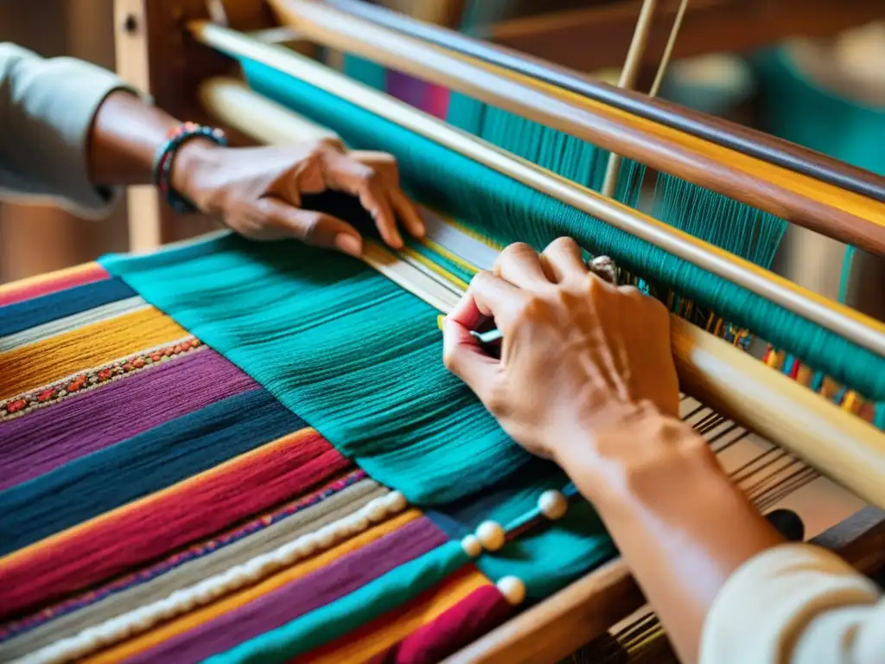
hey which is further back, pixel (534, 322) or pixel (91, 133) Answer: pixel (91, 133)
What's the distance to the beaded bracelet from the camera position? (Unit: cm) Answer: roughly 100.8 centimeters
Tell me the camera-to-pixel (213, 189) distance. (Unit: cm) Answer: roughly 97.1 centimeters
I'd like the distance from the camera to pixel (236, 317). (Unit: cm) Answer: roughly 89.7 centimeters
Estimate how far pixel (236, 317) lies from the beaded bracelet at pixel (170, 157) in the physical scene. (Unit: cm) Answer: roughly 17.7 centimeters
